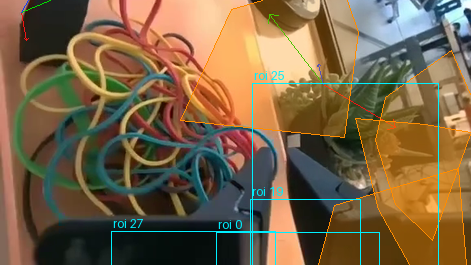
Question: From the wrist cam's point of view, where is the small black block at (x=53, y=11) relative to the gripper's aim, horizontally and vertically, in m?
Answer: Left by 0.104 m; up by 0.058 m.

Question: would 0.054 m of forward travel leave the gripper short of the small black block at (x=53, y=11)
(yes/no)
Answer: No.

